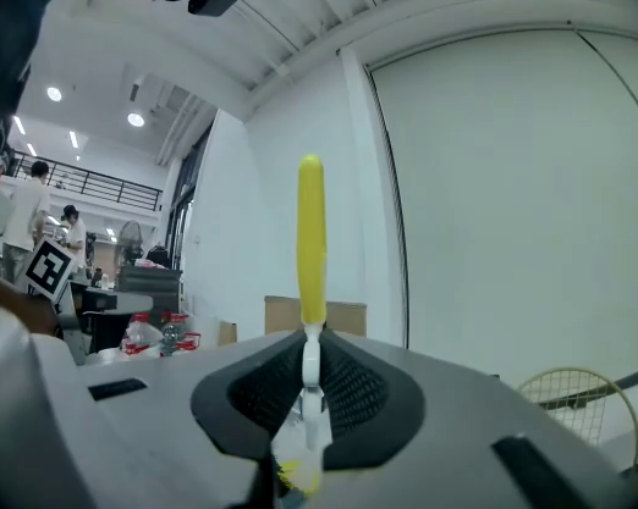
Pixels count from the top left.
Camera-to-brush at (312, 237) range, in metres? 0.09 m
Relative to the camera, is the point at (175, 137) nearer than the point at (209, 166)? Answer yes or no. no
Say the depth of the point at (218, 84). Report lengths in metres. 1.23 m
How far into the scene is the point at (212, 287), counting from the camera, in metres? 1.54 m
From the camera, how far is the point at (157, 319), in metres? 1.12 m
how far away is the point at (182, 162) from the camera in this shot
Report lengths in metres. 5.02 m
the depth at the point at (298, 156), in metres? 1.05 m
